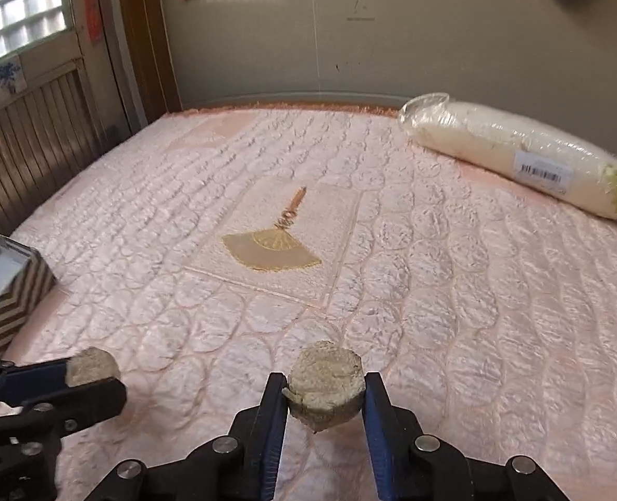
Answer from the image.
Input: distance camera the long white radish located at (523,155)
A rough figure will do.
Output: 243 mm.
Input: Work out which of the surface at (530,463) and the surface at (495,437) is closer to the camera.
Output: The surface at (530,463).
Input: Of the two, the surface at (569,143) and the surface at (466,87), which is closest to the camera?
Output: The surface at (569,143).
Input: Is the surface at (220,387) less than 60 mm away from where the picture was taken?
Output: No.
